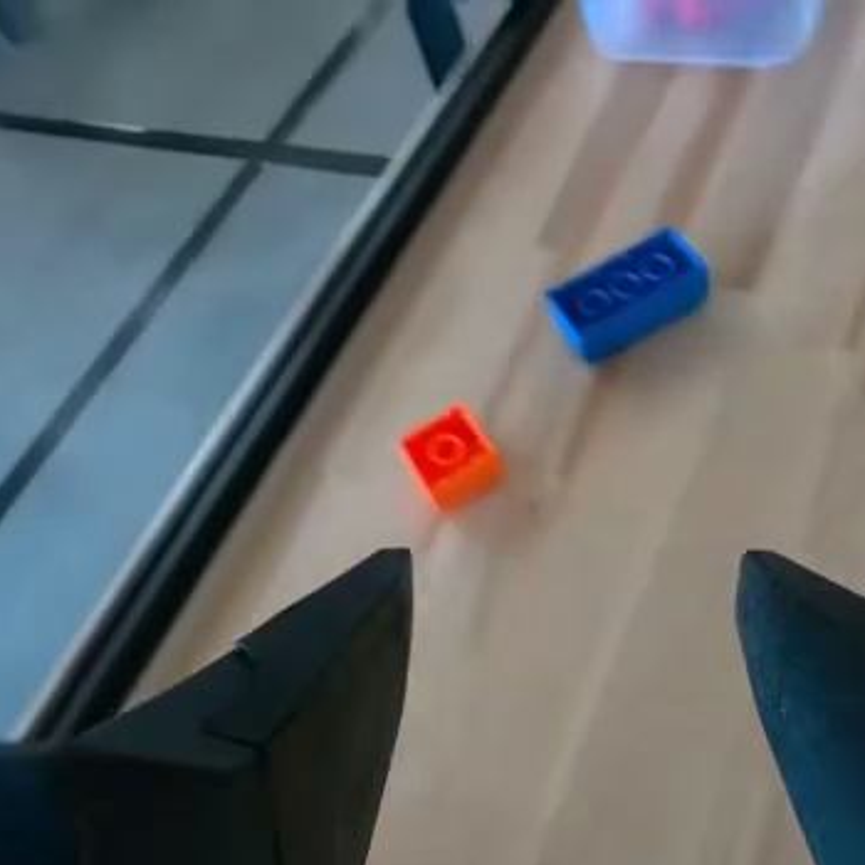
If objects are stored in an array ordered by image column, with index 0 at the left, which gets index 0: the blue block at (638, 292) or the small orange-red block at (455, 465)?
a. the small orange-red block
b. the blue block
-> a.
If a robot misplaced the blue block at (638, 292) onto the small orange-red block at (455, 465)'s location, which direction in the image fixes it, right or left?
a. left
b. right
-> b.
